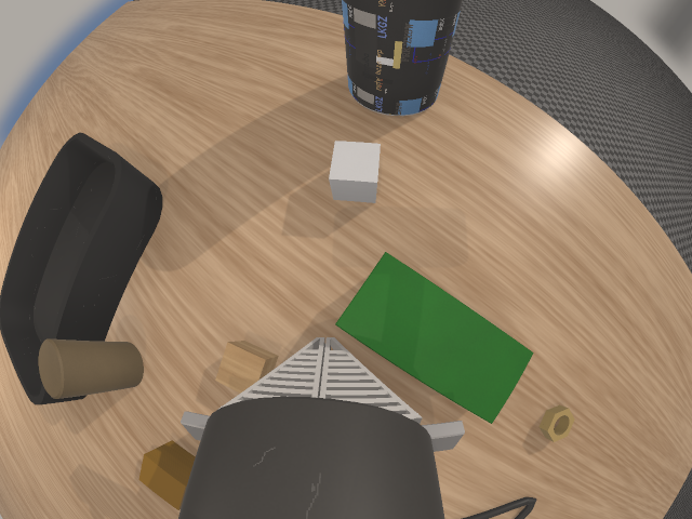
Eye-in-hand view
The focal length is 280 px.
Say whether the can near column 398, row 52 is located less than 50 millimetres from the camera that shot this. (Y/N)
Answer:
N
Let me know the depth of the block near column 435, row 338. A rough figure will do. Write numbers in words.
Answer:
one hundred thirteen millimetres
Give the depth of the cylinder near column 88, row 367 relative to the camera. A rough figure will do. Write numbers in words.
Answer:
ninety-seven millimetres
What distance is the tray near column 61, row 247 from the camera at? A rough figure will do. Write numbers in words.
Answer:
one hundred sixty-nine millimetres
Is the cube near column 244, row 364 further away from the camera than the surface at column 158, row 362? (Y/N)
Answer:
N
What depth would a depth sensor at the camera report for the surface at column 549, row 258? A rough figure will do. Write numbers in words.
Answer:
one hundred forty-six millimetres
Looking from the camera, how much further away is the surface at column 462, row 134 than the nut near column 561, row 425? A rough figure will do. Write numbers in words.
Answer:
fifty-two millimetres
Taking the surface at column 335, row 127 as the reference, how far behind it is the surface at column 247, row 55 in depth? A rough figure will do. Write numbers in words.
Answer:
twenty-nine millimetres
